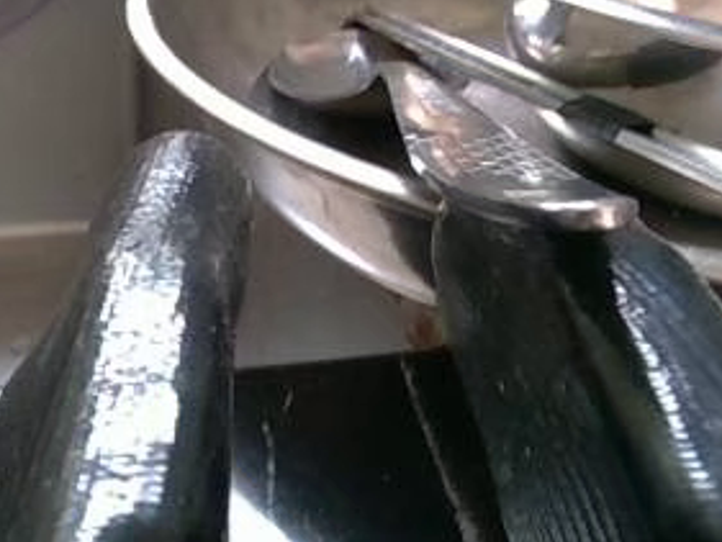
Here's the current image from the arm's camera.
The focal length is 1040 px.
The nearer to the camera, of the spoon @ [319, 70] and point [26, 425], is point [26, 425].
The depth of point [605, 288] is 7.6cm.
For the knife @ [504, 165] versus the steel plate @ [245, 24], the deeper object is the steel plate.
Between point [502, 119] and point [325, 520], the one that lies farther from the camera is point [502, 119].
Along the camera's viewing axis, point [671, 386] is 6.9cm out.
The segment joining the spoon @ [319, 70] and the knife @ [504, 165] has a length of 12.0cm.
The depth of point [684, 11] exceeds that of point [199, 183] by 13.7cm.
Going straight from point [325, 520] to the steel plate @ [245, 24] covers 12.6cm.
